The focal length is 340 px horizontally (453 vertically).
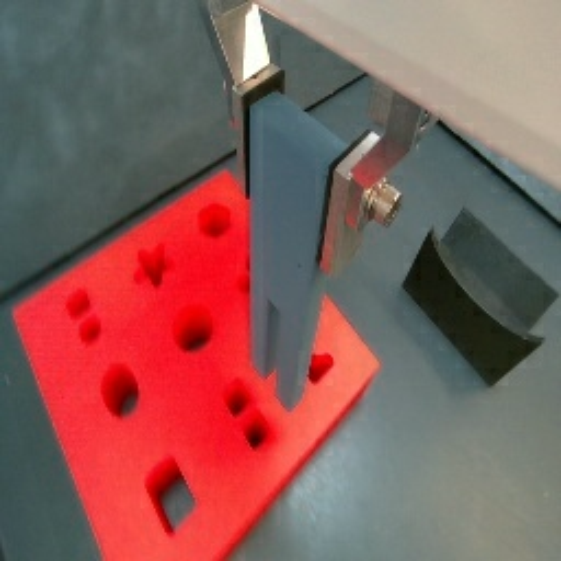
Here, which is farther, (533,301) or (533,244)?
(533,244)

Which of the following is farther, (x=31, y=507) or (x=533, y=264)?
(x=533, y=264)

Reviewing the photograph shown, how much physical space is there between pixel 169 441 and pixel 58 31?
32.7 centimetres

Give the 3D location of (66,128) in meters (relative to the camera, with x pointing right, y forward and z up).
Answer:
(-0.219, 0.359, 0.123)

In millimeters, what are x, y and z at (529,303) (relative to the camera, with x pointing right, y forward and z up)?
(277, 369, -17)

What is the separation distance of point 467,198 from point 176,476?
439 mm

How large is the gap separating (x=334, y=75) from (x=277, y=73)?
1.446ft

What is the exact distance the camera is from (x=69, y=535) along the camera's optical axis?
26.7cm

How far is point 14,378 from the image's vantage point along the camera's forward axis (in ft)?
1.044

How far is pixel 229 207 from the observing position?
14.19 inches

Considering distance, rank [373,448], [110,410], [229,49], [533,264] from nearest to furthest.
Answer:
1. [229,49]
2. [110,410]
3. [373,448]
4. [533,264]

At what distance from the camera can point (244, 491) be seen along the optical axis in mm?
244

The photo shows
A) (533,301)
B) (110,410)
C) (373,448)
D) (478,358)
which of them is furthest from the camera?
(533,301)

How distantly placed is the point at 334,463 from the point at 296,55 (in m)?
0.395

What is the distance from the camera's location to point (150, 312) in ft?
0.987

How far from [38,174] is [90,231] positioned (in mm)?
64

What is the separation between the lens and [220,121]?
44.6 centimetres

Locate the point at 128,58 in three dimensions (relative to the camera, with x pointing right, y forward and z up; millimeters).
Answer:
(-163, 381, 189)

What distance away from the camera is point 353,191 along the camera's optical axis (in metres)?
0.104

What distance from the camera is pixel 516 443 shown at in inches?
12.58

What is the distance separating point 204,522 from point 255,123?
20.2 cm

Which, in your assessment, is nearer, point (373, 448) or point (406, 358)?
point (373, 448)

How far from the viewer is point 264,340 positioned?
0.666 ft
